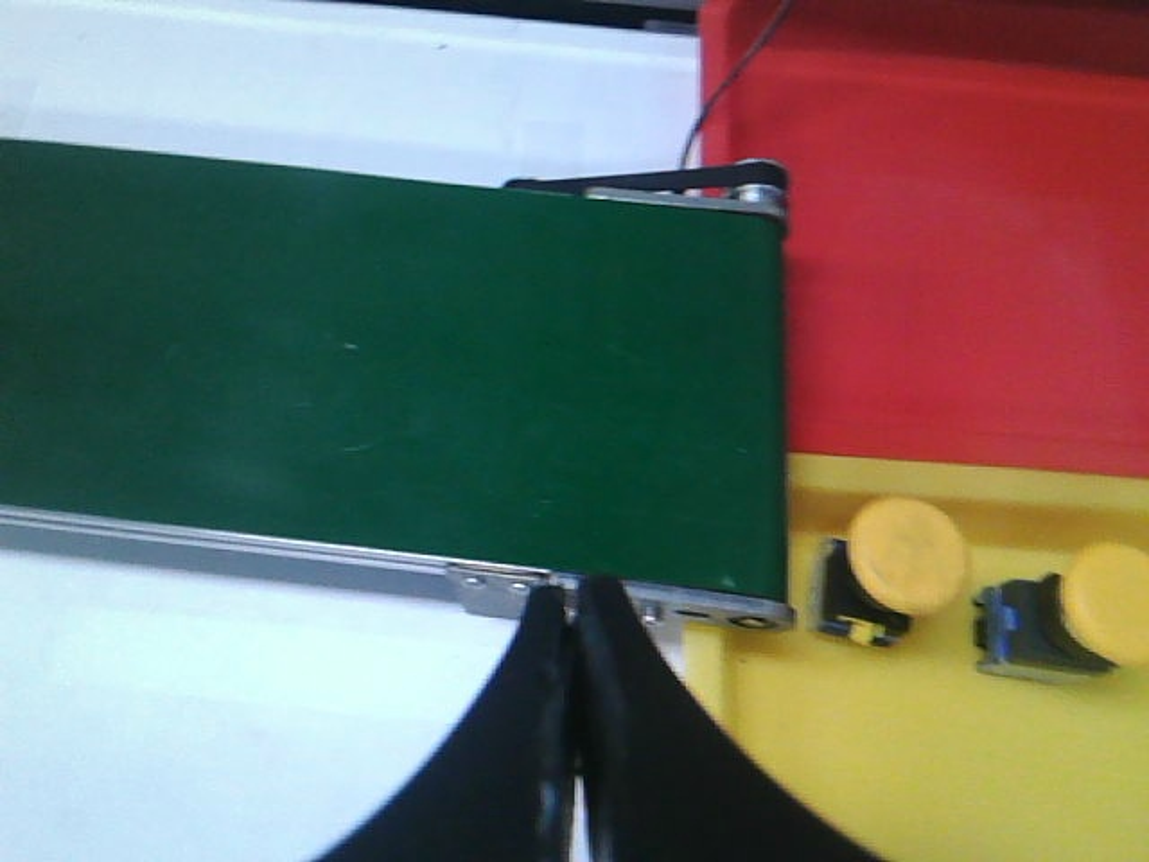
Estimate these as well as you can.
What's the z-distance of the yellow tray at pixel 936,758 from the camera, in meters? 0.327 meters
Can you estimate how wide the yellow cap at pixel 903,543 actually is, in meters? 0.036 meters
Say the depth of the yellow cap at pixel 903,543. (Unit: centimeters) 28.2 centimeters
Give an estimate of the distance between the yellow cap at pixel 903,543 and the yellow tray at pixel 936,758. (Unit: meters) 0.101 meters
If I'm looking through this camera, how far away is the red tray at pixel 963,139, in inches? 17.6 inches
